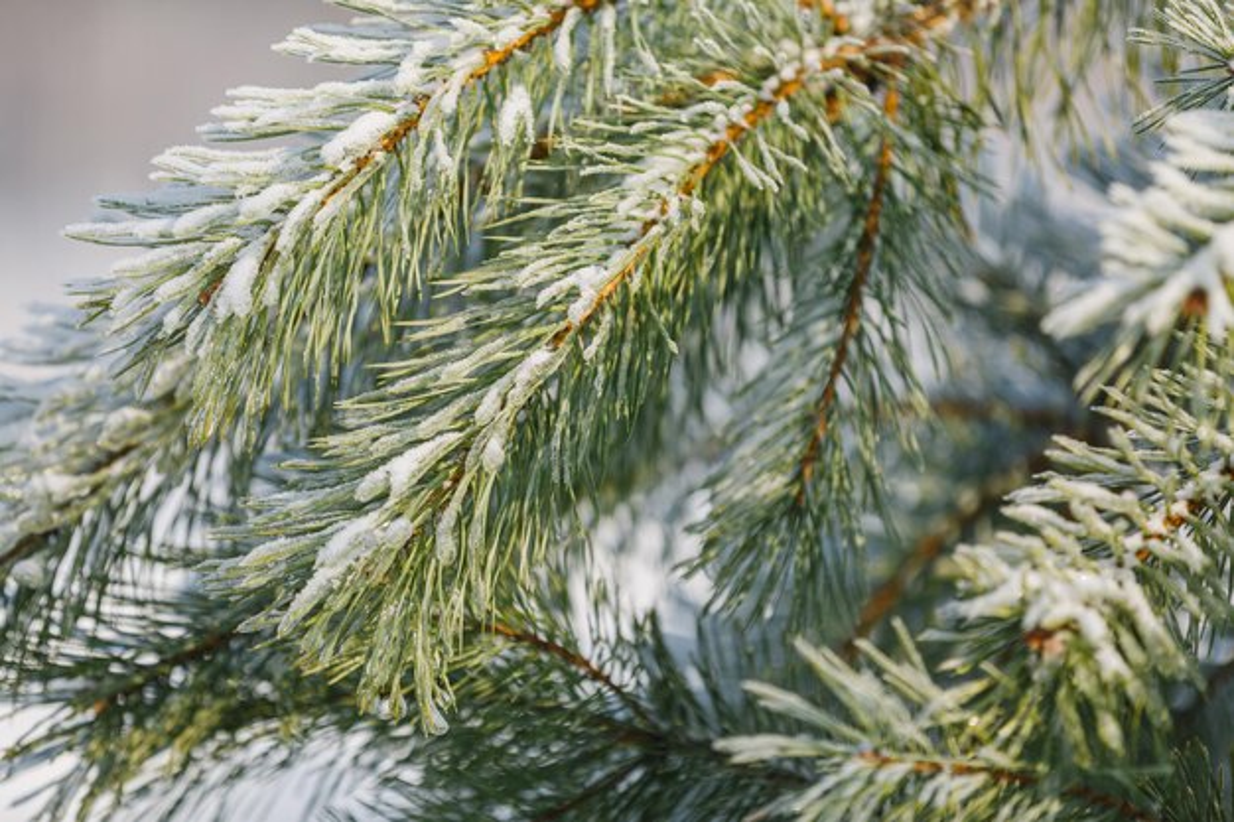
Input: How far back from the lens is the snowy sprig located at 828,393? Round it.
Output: 63 centimeters.
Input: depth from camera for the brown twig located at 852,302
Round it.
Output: 64 centimeters.
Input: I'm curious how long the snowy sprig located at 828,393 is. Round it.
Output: 19 centimeters.
